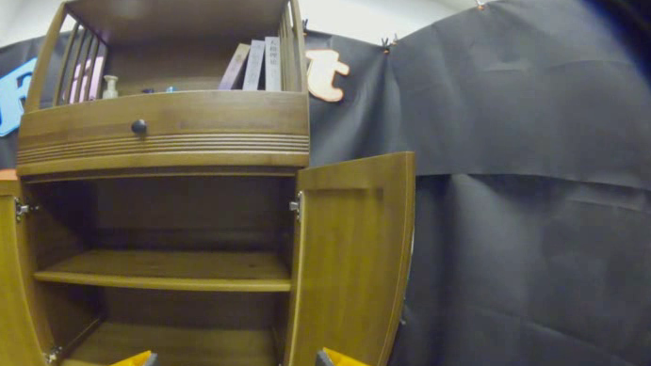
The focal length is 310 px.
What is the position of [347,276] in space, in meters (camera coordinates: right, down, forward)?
(0.029, 0.120, 0.334)

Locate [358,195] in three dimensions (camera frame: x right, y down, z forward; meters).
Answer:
(0.036, 0.014, 0.326)

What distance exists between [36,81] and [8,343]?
61.6cm

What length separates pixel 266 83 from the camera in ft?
2.391

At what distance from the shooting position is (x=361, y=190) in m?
0.320

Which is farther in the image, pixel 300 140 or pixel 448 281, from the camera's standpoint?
pixel 448 281

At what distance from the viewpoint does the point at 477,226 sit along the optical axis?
85.9cm

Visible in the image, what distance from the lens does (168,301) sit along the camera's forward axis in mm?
723

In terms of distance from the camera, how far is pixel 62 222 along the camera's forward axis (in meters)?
0.498

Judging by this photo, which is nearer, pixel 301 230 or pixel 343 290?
pixel 343 290

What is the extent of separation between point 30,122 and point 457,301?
1244mm

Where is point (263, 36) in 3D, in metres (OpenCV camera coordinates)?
(-0.155, -0.549, 0.862)

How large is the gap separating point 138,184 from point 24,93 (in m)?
0.668

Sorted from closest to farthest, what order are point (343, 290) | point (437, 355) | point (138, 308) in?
1. point (343, 290)
2. point (138, 308)
3. point (437, 355)

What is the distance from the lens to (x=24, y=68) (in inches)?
24.89

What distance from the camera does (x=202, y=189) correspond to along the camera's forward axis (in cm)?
78.7

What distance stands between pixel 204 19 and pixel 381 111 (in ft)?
2.638

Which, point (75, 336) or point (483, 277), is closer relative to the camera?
point (75, 336)

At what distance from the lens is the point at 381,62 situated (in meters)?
1.329

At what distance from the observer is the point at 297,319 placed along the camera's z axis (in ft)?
1.578

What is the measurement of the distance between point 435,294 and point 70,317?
115.8 centimetres

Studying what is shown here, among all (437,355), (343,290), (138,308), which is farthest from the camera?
(437,355)

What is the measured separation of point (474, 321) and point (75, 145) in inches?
44.27
